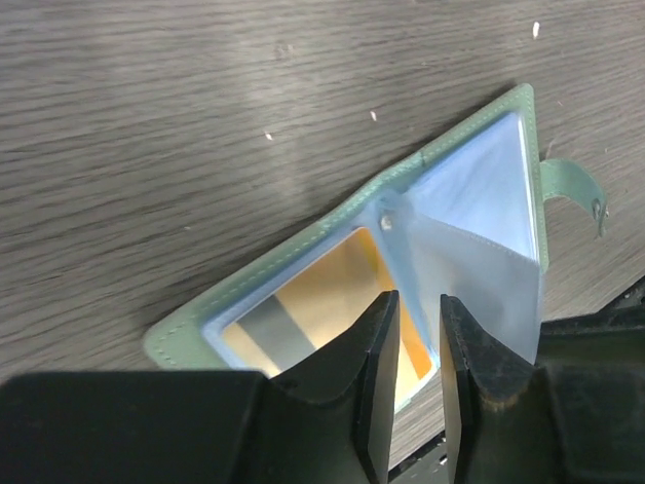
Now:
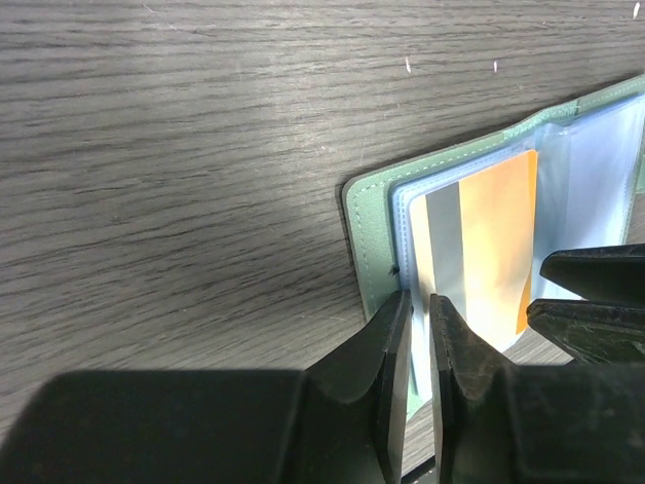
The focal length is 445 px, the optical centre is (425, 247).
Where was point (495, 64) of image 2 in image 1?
[373, 113]
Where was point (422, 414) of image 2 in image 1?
hidden
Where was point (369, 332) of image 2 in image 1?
on the gripper
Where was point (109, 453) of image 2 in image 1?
on the gripper
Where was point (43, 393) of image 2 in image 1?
on the gripper
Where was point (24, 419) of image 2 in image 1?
on the gripper
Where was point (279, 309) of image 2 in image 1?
hidden
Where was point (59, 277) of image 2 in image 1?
out of view
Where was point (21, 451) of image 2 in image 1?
on the gripper
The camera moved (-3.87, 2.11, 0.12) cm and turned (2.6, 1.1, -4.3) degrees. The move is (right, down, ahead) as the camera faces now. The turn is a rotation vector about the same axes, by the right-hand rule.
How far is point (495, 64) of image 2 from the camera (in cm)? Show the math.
In image 1: (373, 113)
Lens distortion: small
Without the rotation = (373, 113) rotated by (-2.6, -1.1, 4.3) degrees = (374, 131)
Parallax in x = 374 - 495 = -121 px
Pixels from centre = 374 - 425 = -51 px
Depth = (focal length * move right - pixels from centre * move ahead) / parallax = (445 * (-3.87) - (-51) * 0.12) / (-121) = (-1722.15 - (-6.12)) / (-121) = -1716.03 / (-121) = 14.2 cm
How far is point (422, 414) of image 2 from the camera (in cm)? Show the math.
In image 1: hidden, so can't triangulate
Depth by eye ~ 19.1 cm
